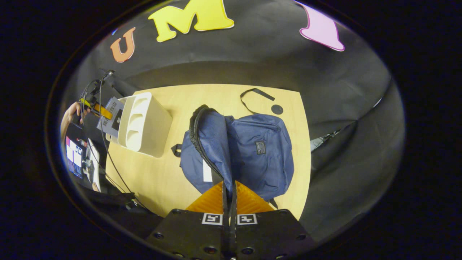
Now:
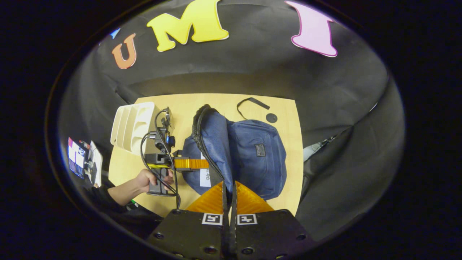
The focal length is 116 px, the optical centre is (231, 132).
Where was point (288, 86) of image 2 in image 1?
[294, 77]
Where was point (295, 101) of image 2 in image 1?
[300, 93]
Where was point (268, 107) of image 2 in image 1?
[273, 99]
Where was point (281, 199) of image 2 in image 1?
[288, 196]
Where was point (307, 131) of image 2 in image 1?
[310, 125]
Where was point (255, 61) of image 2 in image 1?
[260, 50]
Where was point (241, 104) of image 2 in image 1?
[244, 95]
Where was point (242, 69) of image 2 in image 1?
[247, 58]
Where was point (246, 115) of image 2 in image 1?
[250, 106]
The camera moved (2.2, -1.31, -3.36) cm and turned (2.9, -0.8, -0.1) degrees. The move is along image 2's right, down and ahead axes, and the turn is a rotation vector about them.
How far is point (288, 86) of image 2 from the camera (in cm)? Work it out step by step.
Match in image 1: (294, 77)
Lens distortion: too large to triangulate
Depth by eye ~ 45.6 cm
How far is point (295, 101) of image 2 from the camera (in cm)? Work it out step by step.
Match in image 1: (300, 93)
Lens distortion: too large to triangulate
Depth by eye ~ 54.8 cm
